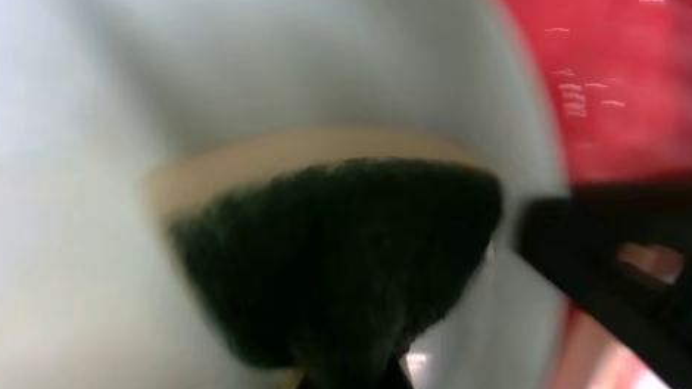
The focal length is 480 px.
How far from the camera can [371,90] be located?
0.099 meters

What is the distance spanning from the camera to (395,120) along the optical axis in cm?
10.4

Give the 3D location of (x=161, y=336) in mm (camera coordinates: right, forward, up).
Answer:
(-33, 85, -26)

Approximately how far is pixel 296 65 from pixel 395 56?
0.023 metres

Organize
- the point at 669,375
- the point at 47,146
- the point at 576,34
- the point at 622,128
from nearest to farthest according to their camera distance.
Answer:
the point at 47,146 → the point at 669,375 → the point at 576,34 → the point at 622,128

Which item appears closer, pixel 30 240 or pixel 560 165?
pixel 30 240

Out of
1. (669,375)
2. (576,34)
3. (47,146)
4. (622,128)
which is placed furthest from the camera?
(622,128)

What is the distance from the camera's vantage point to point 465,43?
11.5cm

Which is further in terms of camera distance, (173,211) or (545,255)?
(545,255)

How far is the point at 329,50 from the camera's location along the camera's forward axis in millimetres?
93

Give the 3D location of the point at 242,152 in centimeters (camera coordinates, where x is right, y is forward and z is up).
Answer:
(-1.8, 8.6, 0.7)

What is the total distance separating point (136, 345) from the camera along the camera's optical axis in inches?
3.31

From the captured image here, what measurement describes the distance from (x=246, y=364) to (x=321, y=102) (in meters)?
0.054

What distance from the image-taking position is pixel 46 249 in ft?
0.246

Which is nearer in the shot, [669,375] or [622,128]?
[669,375]

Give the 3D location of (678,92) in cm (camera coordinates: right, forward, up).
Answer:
(11.9, 16.8, 3.7)

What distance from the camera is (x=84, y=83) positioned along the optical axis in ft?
0.241

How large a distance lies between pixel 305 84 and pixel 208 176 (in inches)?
1.00

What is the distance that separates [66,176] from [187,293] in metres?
0.028

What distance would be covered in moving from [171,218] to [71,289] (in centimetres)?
1.9

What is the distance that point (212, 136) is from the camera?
0.278 ft

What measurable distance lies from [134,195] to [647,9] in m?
0.157

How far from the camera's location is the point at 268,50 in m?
0.087
